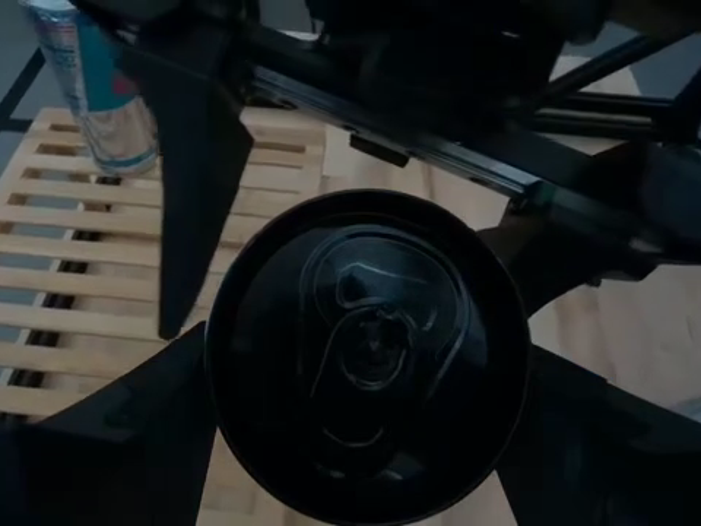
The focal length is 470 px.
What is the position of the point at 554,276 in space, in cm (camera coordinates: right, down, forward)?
(5.1, 0.4, 12.4)

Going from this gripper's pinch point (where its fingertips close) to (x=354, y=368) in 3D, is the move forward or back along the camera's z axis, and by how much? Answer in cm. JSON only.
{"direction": "back", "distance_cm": 3.3}

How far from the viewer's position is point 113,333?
0.292 m

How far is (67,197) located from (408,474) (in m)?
0.366

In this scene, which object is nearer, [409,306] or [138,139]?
[409,306]

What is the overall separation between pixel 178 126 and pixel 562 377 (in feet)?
0.343

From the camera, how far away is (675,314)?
552mm

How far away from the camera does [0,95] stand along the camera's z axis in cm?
188.3

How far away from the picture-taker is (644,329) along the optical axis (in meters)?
0.537

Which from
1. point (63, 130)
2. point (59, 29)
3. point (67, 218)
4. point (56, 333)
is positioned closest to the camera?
point (59, 29)

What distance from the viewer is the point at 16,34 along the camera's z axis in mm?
2128

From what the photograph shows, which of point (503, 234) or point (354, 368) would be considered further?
point (503, 234)

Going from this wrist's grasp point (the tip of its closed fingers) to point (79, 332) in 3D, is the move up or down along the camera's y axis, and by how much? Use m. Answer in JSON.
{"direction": "down", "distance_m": 0.025}

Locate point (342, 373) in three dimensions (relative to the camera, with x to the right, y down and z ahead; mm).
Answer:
(-1, 18, 77)

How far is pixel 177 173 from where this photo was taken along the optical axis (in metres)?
0.125

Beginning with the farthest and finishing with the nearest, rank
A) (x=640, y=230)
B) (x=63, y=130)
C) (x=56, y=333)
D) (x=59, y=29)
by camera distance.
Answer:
(x=63, y=130) → (x=56, y=333) → (x=59, y=29) → (x=640, y=230)

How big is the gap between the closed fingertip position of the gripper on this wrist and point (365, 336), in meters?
0.034

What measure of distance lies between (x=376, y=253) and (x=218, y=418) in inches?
1.51

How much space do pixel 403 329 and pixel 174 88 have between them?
0.277 ft

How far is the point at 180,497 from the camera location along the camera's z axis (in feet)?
0.241

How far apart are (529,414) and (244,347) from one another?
50 millimetres

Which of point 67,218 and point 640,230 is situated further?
point 67,218

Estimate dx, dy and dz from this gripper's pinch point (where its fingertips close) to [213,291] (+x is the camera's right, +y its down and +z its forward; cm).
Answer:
(-9.5, -0.1, 20.7)

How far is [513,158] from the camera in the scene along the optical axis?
0.131m

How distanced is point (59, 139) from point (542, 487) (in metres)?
0.434

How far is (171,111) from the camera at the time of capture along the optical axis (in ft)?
0.389

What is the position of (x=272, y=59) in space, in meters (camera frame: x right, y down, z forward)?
(-0.021, -0.056, 0.128)
